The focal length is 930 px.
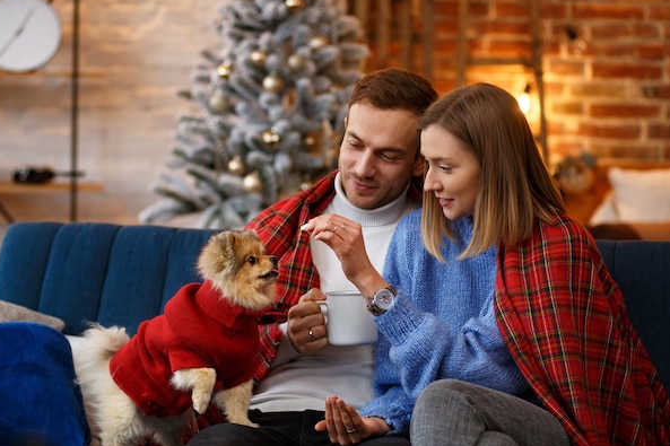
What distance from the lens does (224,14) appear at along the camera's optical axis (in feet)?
13.5

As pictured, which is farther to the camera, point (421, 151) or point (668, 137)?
point (668, 137)

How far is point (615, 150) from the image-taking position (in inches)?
201

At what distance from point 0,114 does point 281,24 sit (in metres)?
1.88

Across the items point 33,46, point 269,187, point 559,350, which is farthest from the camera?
point 33,46

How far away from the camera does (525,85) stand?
192 inches

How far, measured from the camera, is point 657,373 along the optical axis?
188 centimetres

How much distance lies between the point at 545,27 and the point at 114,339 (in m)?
3.71

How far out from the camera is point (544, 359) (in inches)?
64.9

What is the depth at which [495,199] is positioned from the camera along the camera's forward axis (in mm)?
1755

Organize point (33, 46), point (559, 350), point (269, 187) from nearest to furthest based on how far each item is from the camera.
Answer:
point (559, 350)
point (269, 187)
point (33, 46)

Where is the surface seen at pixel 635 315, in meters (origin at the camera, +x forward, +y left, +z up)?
(2.04, -0.66, -0.20)

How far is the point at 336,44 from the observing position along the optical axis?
4112mm

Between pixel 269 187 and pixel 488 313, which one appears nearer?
pixel 488 313

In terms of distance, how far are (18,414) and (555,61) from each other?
3893 millimetres

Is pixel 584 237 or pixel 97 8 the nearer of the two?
pixel 584 237

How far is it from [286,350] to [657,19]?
385 cm

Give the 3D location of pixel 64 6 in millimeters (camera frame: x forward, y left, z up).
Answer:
(4990, 1446, 1161)

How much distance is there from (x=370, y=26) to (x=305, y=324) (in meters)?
3.51

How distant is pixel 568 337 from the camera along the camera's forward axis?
165 centimetres

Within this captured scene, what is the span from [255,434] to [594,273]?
70cm

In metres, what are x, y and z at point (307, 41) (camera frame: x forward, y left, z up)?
(4.00, 0.12, 0.78)

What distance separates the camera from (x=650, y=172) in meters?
4.73
